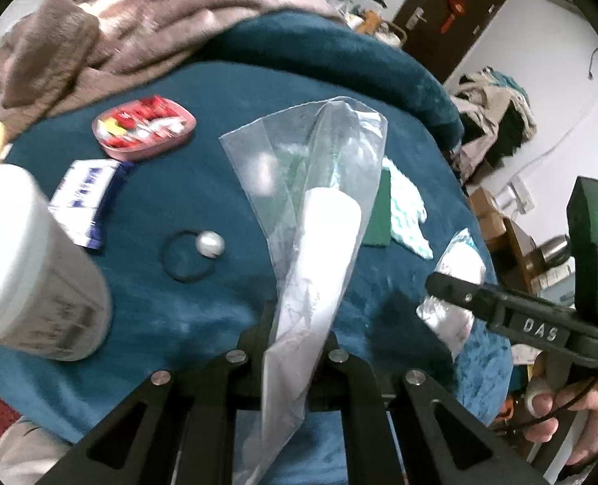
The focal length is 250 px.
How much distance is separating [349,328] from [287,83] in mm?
554

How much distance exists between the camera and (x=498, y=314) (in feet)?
0.332

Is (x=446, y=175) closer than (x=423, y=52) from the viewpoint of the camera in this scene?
Yes

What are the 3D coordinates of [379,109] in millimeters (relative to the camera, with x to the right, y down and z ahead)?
(231, -376, 605)

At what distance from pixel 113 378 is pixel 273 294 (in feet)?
0.563

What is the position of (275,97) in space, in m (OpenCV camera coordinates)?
(-0.046, -0.300, 0.449)

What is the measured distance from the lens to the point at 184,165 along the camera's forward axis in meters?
0.279

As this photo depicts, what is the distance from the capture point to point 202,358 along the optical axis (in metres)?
0.180

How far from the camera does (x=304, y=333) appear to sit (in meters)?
0.070

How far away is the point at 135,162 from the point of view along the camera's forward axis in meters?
0.254

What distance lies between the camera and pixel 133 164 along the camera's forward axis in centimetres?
24.6

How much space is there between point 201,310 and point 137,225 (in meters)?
0.114

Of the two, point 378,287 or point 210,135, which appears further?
point 210,135

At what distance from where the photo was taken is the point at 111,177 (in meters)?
0.208

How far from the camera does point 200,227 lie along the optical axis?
0.242 metres

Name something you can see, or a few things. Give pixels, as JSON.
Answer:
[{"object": "dark door", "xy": [449, 21]}, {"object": "clear plastic bag", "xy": [312, 203]}]

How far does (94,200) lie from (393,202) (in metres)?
0.358

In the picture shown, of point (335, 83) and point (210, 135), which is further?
point (335, 83)
